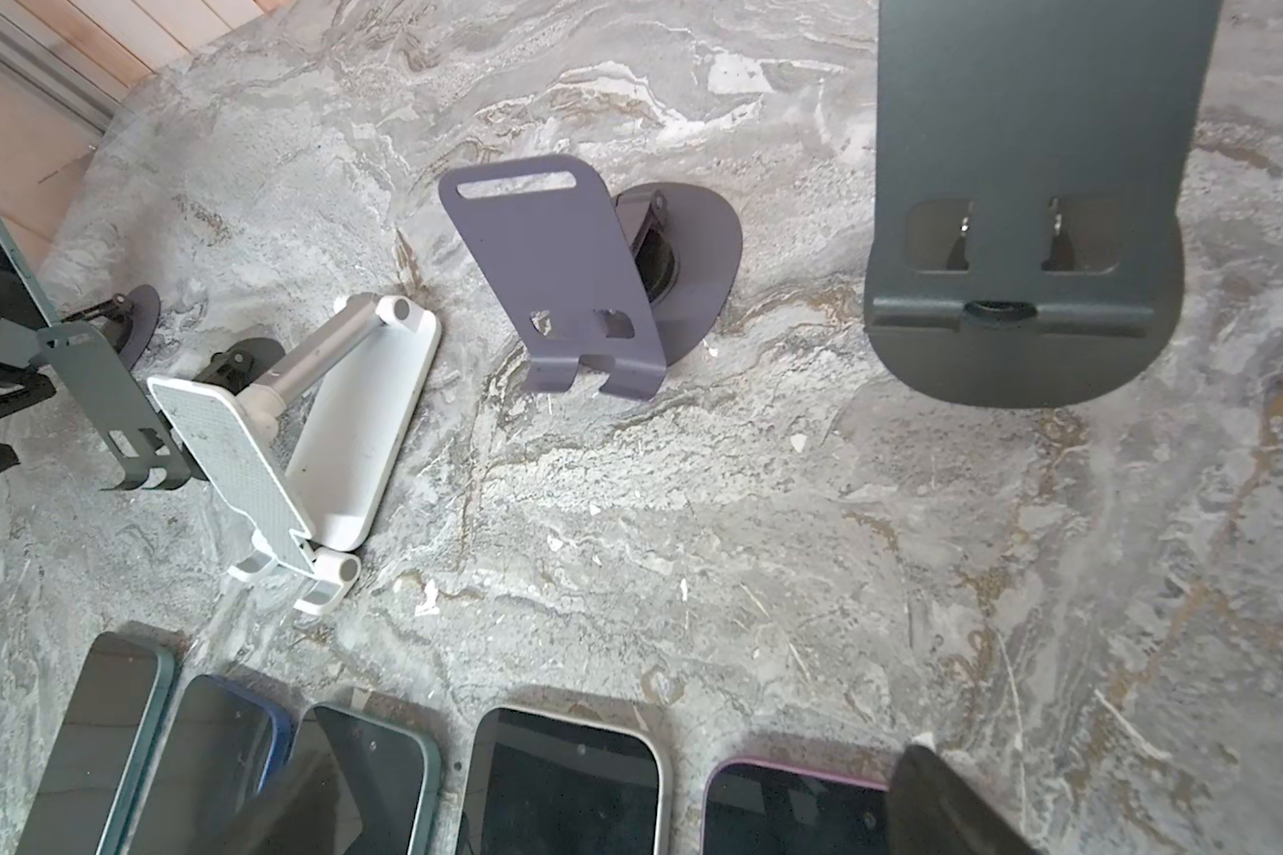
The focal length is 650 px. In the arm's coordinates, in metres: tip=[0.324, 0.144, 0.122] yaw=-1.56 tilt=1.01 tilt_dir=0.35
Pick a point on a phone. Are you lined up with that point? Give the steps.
Phone: at (561, 849)
Where the gripper would land, going straight down: (777, 769)
Gap right in the picture: about -0.067 m
Gap up in the picture: about -0.020 m
Picture right, in the arm's axes = (cos(yaw), sin(yaw)) = (cos(-1.56), sin(-1.56)) = (0.011, -1.000)
Picture up, in the arm's axes = (-sin(yaw), cos(yaw)) = (1.000, 0.011)
Move = gap right * picture right + gap up * picture up = -0.067 * (0.011, -1.000) + (-0.020) * (1.000, 0.011) = (-0.021, 0.067) m
Goal = tip + move = (0.324, 0.144) + (-0.021, 0.067) = (0.303, 0.211) m
Length of the move = sqrt((-0.021)^2 + 0.067^2) = 0.070 m
Lined up (within 0.02 m)? 0.070 >= 0.02, so no
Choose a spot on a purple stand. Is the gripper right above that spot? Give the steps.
Purple stand: at (574, 252)
Where the gripper would land, going straight down: (777, 769)
Gap right in the picture: about -0.033 m
Gap up in the picture: about 0.134 m
Picture right, in the arm's axes = (cos(yaw), sin(yaw)) = (cos(-1.56), sin(-1.56)) = (0.011, -1.000)
Picture up, in the arm's axes = (-sin(yaw), cos(yaw)) = (1.000, 0.011)
Move = gap right * picture right + gap up * picture up = -0.033 * (0.011, -1.000) + 0.134 * (1.000, 0.011) = (0.134, 0.034) m
Goal = tip + move = (0.324, 0.144) + (0.134, 0.034) = (0.458, 0.178) m
Length of the move = sqrt(0.134^2 + 0.034^2) = 0.138 m
Lined up (within 0.02 m)? 0.138 >= 0.02, so no
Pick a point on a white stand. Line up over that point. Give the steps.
White stand: at (387, 338)
Where the gripper would land, going straight down: (777, 769)
Gap right in the picture: about -0.167 m
Gap up in the picture: about 0.175 m
Picture right, in the arm's axes = (cos(yaw), sin(yaw)) = (cos(-1.56), sin(-1.56)) = (0.011, -1.000)
Picture up, in the arm's axes = (-sin(yaw), cos(yaw)) = (1.000, 0.011)
Move = gap right * picture right + gap up * picture up = -0.167 * (0.011, -1.000) + 0.175 * (1.000, 0.011) = (0.173, 0.169) m
Goal = tip + move = (0.324, 0.144) + (0.173, 0.169) = (0.497, 0.313) m
Length of the move = sqrt(0.173^2 + 0.169^2) = 0.242 m
Lined up to begin with (within 0.02 m)? 0.242 >= 0.02, so no
